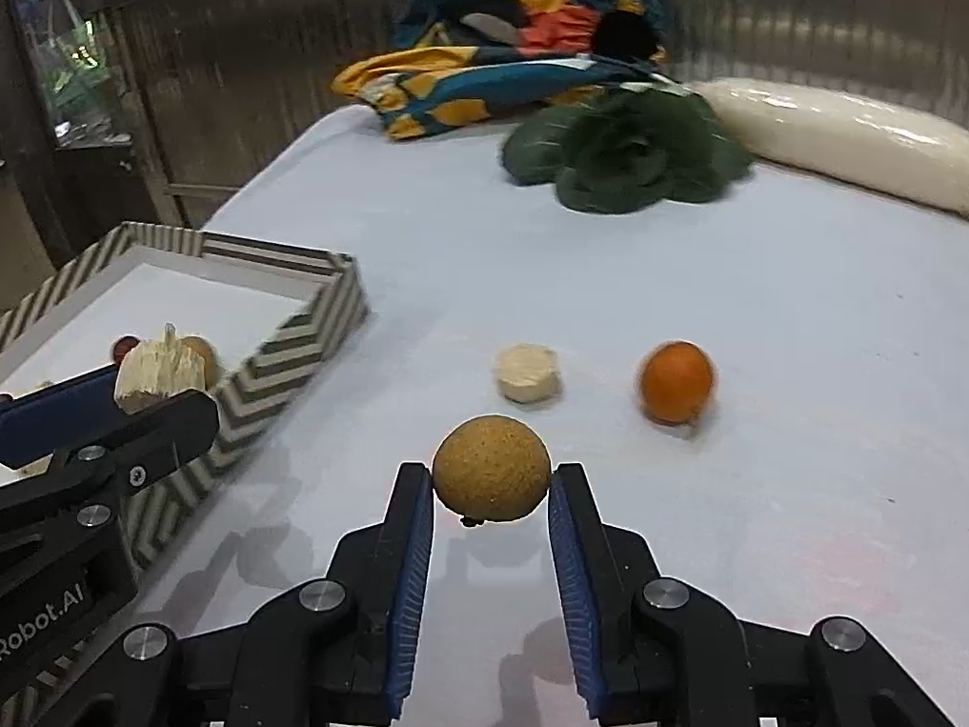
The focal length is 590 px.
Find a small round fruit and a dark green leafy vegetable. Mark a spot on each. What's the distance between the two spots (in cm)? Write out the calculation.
Small round fruit: pixel (493, 468), depth ≈ 11.6 cm
Dark green leafy vegetable: pixel (625, 150), depth ≈ 38.4 cm
Difference in the image plane ≈ 18.3 cm
Depth difference = 38.4 − 11.6 = 26.8 cm
Total distance = √(difference in the image plane² + depth difference²) = √(18.3² + 26.8²) = 32.5 cm
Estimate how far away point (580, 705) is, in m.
0.15
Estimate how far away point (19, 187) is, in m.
1.39
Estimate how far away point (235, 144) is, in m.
0.95
